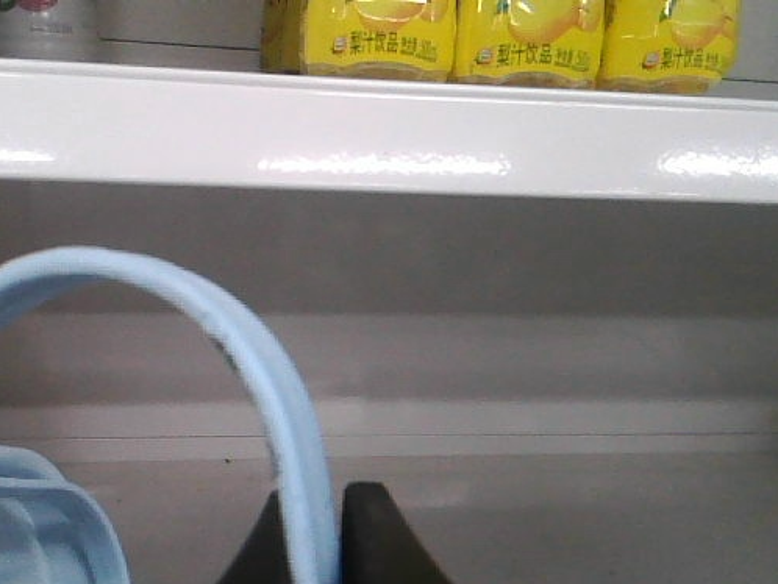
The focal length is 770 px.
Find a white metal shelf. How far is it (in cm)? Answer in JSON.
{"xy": [347, 141], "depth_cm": 23.1}
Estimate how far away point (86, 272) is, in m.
0.124
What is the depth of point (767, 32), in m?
0.591
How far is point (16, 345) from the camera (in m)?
0.598
